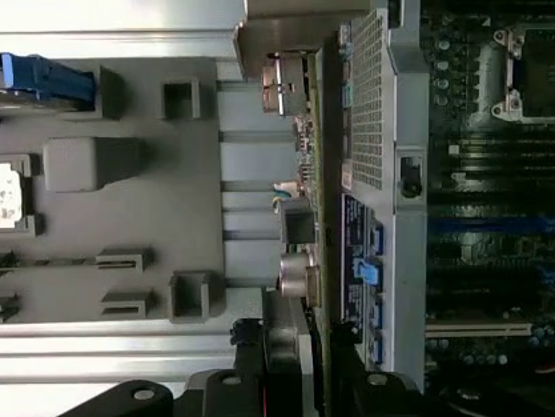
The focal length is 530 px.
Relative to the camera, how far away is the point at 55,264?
15.82 inches

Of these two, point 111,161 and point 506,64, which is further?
point 506,64

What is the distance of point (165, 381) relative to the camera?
0.436 m

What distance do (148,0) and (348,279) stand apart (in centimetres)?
26.6

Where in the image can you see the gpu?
(312, 165)

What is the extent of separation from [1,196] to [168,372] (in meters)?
0.191

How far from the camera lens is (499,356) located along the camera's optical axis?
0.421 metres

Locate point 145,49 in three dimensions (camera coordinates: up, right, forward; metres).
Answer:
(0.123, -0.102, 0.400)

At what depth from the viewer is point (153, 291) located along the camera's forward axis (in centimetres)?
42.0

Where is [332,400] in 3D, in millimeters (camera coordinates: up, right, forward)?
(-45, 13, 125)

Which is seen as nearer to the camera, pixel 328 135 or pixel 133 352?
pixel 328 135

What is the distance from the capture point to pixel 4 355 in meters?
0.431

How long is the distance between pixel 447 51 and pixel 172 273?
27.2 centimetres

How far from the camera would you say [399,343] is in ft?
0.861

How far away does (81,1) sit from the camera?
15.49 inches

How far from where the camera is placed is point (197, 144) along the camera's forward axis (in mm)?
406

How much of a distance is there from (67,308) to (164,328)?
0.079m

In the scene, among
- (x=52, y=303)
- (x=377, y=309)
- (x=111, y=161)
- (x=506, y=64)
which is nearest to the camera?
(x=377, y=309)
